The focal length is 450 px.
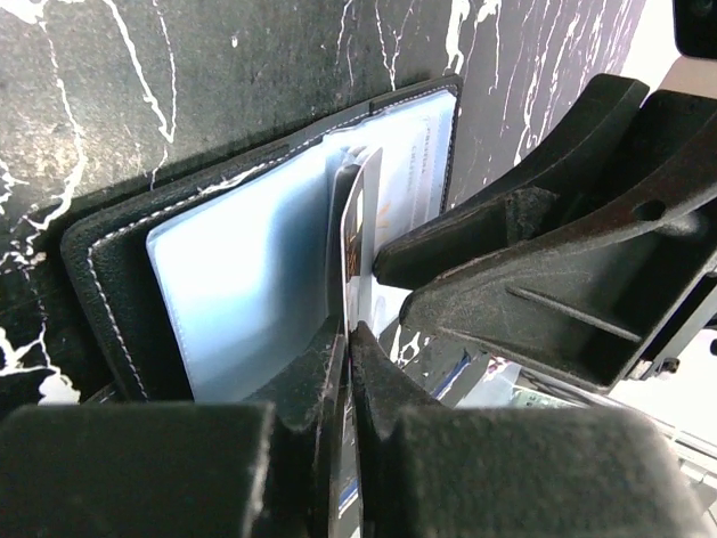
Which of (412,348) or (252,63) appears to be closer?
(252,63)

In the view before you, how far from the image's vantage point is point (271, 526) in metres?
0.04

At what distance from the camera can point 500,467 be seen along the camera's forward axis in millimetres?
31

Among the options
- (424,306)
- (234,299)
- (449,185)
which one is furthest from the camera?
(449,185)

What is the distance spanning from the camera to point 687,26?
0.563 feet

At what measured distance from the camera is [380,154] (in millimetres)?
143

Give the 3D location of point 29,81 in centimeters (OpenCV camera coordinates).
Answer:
(-5.3, -3.0, 7.0)

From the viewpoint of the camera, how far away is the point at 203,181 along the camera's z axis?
0.323 ft

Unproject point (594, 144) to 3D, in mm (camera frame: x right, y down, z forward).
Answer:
(90, -48, 170)

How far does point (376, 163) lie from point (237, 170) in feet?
0.17

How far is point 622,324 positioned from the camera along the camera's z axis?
0.15 metres

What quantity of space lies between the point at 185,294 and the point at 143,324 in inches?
0.43

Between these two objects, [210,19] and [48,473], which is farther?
[210,19]

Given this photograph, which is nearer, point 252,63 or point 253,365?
point 252,63

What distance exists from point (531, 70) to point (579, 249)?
0.608 feet

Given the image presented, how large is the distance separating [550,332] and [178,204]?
129 millimetres

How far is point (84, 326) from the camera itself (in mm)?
92

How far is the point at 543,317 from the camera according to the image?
15.4 cm

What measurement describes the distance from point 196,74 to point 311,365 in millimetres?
68

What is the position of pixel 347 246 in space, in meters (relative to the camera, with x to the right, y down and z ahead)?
(-0.003, -0.007, 0.135)

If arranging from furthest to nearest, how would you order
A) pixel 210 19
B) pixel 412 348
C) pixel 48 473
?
1. pixel 412 348
2. pixel 210 19
3. pixel 48 473

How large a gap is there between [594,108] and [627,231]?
6.5cm

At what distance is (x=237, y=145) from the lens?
0.357ft
